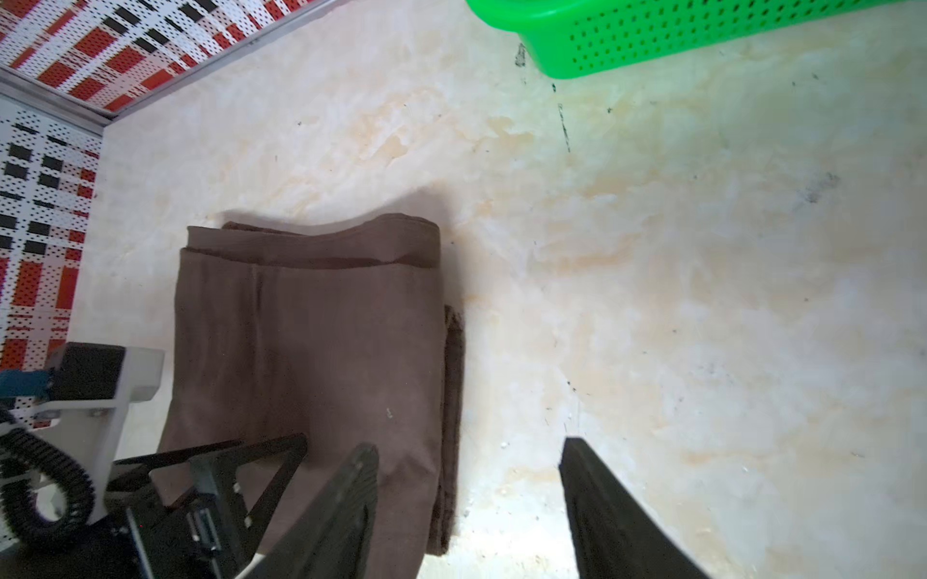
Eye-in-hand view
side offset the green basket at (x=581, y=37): right: 7 centimetres
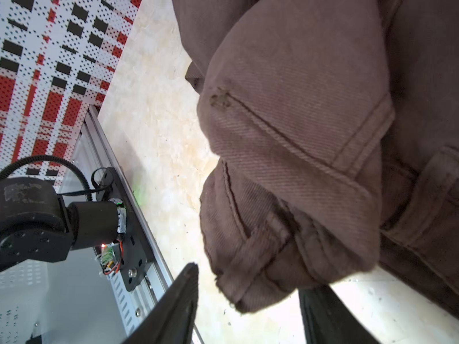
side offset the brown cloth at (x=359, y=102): right: 5 centimetres
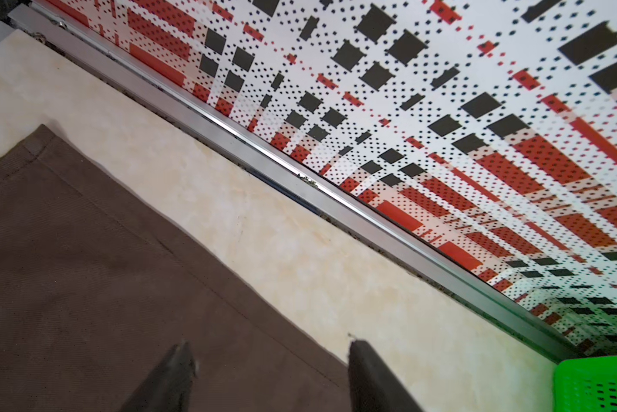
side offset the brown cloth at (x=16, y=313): left: 19 centimetres
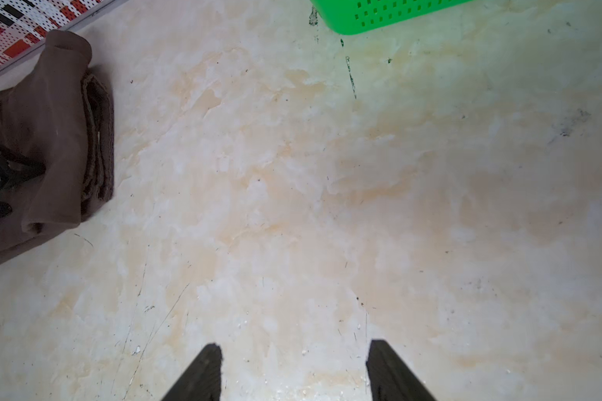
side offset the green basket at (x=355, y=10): right: 5 centimetres
